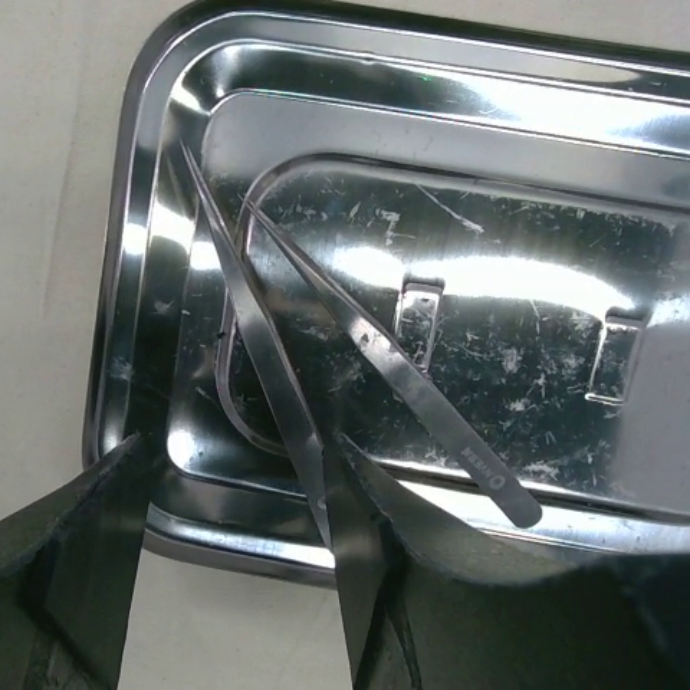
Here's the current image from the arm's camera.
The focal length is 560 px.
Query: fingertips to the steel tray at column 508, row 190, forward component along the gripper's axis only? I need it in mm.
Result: 59 mm
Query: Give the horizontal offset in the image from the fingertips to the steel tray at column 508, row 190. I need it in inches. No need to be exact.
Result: right by 3 in
